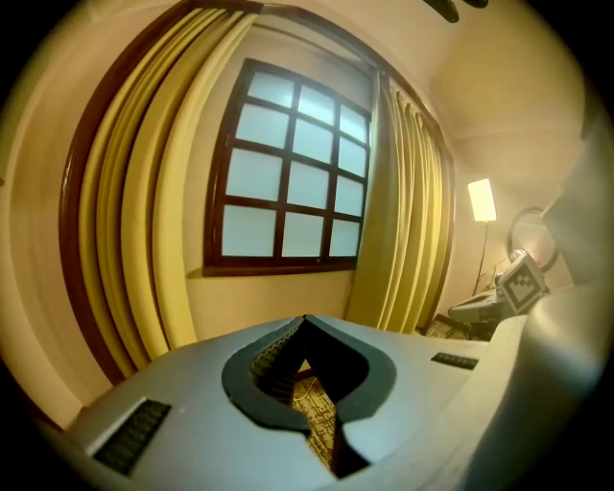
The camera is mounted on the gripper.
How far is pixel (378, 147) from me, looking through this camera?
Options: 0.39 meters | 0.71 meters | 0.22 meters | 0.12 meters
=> 0.71 meters
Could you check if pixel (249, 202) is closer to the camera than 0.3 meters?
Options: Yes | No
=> No
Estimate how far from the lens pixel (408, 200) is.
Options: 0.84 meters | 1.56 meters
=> 0.84 meters
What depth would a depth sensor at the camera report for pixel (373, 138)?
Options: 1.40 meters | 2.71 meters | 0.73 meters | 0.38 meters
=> 0.73 meters
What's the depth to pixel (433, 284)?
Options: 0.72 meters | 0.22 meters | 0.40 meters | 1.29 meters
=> 1.29 meters
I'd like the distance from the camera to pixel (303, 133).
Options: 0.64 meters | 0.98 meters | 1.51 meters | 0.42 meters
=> 0.64 meters
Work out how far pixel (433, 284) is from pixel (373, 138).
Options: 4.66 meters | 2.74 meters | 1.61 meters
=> 1.61 meters
